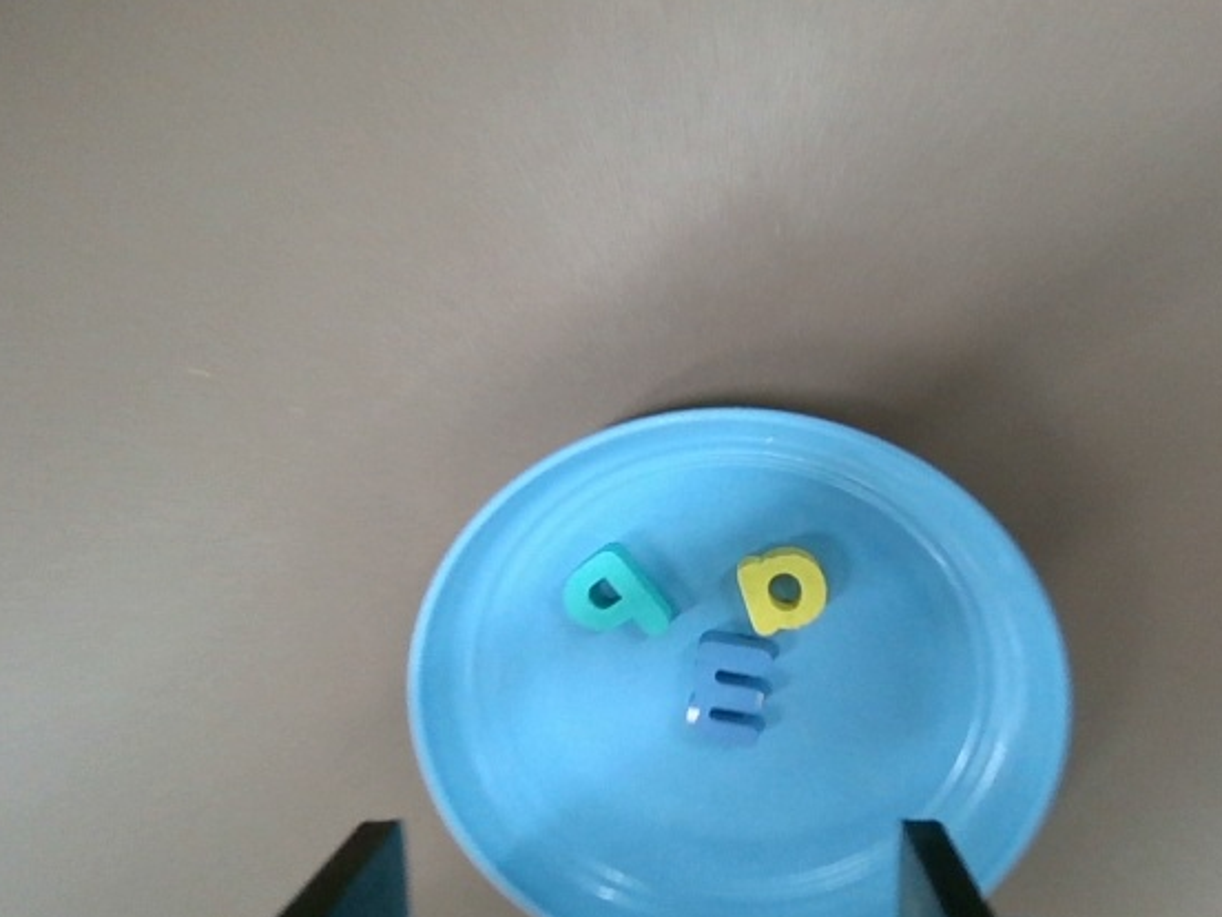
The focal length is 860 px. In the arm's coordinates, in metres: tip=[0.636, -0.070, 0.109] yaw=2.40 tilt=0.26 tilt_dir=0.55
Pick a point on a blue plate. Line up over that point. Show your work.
Blue plate: pixel (634, 829)
Going straight down, the gripper lands at: (699, 602)
Offset right in the picture ≈ -0.024 m
Offset up in the picture ≈ -0.083 m
Picture right, in the arm's axes = (cos(yaw), sin(yaw)) = (cos(2.40), sin(2.40)) = (-0.737, 0.675)
Picture up, in the arm's axes = (-sin(yaw), cos(yaw)) = (-0.675, -0.737)
Move = offset right × picture right + offset up × picture up = -0.024 × (-0.737, 0.675) + (-0.083) × (-0.675, -0.737) = (0.074, 0.045) m
New position = tip + move = (0.636, -0.070) + (0.074, 0.045) = (0.710, -0.025) m
Distance to move = √(0.074² + 0.045²) = 0.087 m
Lined up before moving (within 0.02 m)? 0.087 ≥ 0.02, so no
